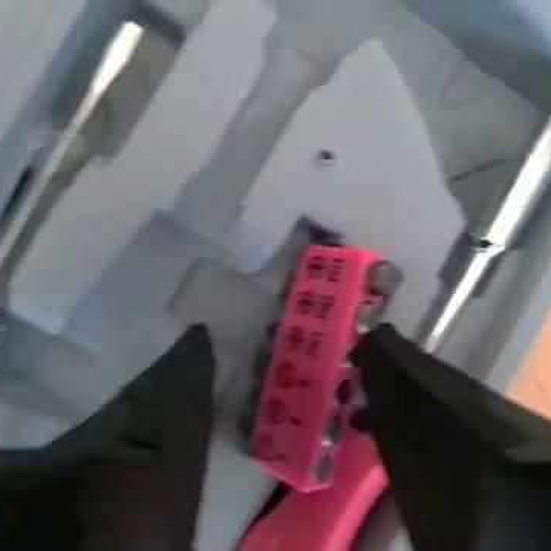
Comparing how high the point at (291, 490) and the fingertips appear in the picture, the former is lower.
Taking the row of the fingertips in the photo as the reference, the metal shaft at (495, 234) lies above it.
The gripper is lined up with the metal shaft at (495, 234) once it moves 2 inches to the right and 1 inch up.
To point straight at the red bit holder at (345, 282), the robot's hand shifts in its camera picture up.
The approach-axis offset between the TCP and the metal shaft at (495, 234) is 1 inch.
